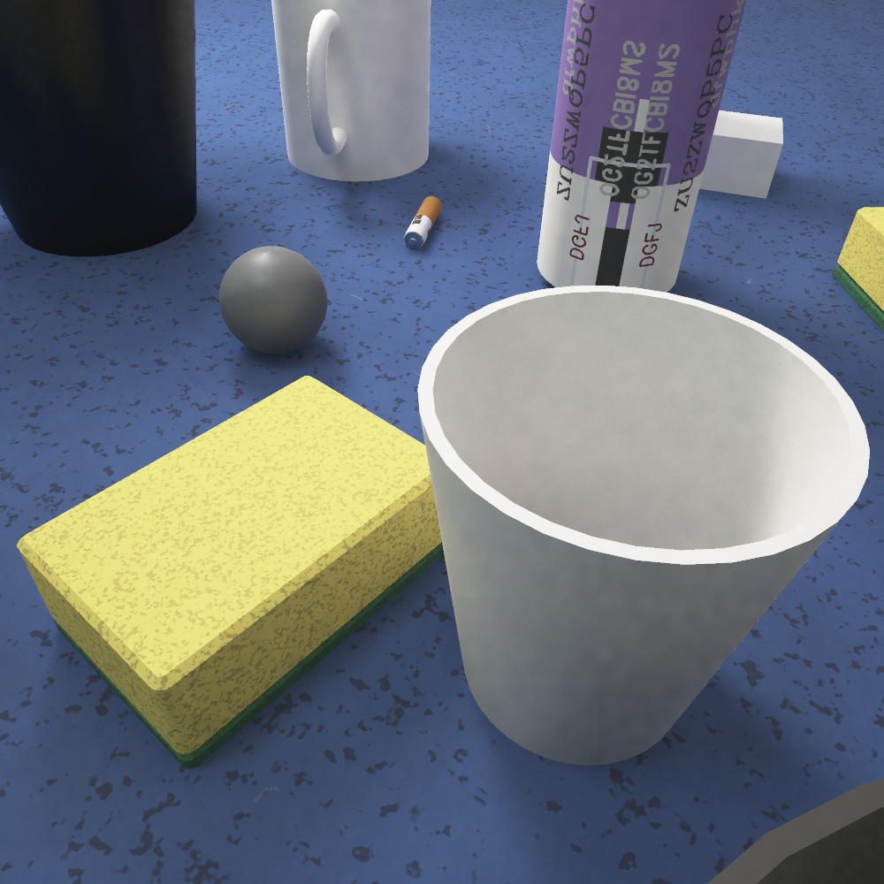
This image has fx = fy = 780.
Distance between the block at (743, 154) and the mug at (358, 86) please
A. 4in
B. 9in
B
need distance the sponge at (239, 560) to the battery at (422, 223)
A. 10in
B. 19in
A
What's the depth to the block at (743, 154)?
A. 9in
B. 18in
B
